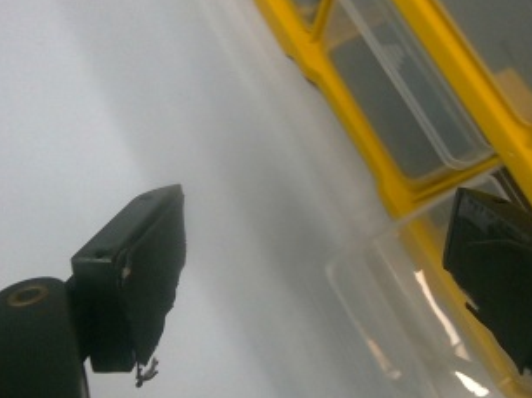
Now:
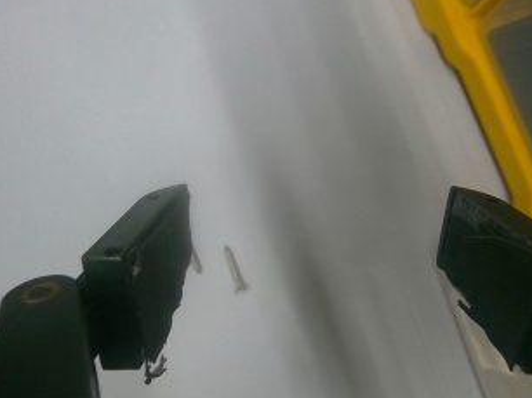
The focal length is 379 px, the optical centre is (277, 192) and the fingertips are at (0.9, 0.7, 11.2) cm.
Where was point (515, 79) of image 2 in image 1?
[352, 86]
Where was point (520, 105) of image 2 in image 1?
[361, 106]
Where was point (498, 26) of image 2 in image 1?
[330, 48]
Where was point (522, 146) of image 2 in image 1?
[370, 139]
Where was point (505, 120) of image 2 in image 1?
[353, 120]
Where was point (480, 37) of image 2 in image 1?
[323, 56]
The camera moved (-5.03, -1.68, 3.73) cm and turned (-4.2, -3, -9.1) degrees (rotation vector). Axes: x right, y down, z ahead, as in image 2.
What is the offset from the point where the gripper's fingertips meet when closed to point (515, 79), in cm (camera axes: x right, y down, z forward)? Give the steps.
Same point in image 1: (352, 86)
Lens distortion: small
Without the rotation = (352, 86) rotated by (4.2, 3, 9.1) degrees = (393, 69)
Disparity in x = 393 - 515 = -122 px
Pixels from centre = 393 - 277 = 116 px
Depth = (focal length · move right - pixels from centre · move ahead) / disparity = (379 · (-5.03) - 116 · 3.73) / (-122) = (-1906.37 - 432.68) / (-122) = -2339.05 / (-122) = 19.2 cm
Right of the camera ≈ 12.2 cm
Down from the camera ≈ -5.8 cm
Offset = (right, down, depth) - fingertips = (12.2, -5.8, 19.2) - (0.9, 0.7, 11.2) = (11.3, -6.5, 8.0) cm
Between the fingers? no
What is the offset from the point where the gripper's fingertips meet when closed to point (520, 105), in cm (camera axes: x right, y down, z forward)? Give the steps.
Same point in image 1: (361, 106)
Lens distortion: small
Without the rotation = (361, 106) rotated by (4.2, 3, 9.1) degrees = (399, 91)
Disparity in x = 399 - 520 = -121 px
Pixels from centre = 399 - 277 = 122 px
Depth = (focal length · move right - pixels from centre · move ahead) / disparity = (379 · (-5.03) - 122 · 3.73) / (-121) = (-1906.37 - 455.06) / (-121) = -2361.43 / (-121) = 19.5 cm
Right of the camera = (x - centre x) · depth / focal length = (520 - 277) · 19.5 / 379 = 12.5 cm
Down from the camera = (y - centre y) · depth / focal length = (105 - 192) · 19.5 / 379 = -4.5 cm
Offset = (right, down, depth) - fingertips = (12.5, -4.5, 19.5) - (0.9, 0.7, 11.2) = (11.6, -5.2, 8.3) cm
Between the fingers? no
